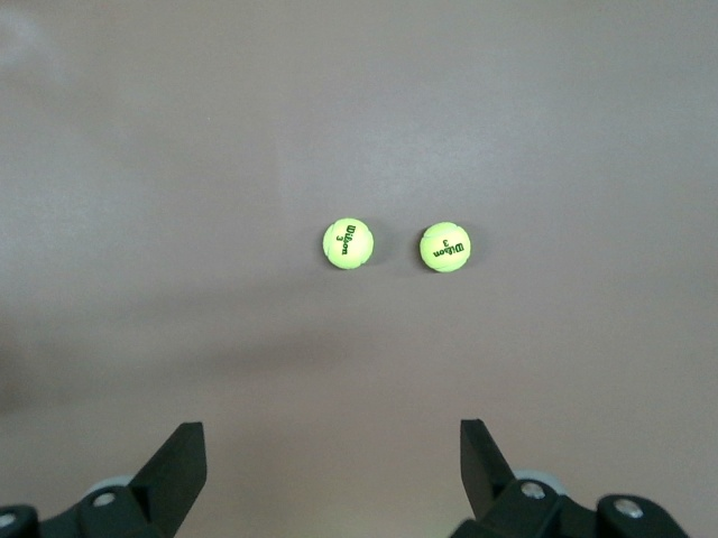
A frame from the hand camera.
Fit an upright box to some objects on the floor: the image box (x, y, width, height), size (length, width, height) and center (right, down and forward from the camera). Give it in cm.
- yellow tennis ball: [420, 222, 51, 50]; [6.4, 6.2, 6.0]; [11.6, -3.2, 60.0] cm

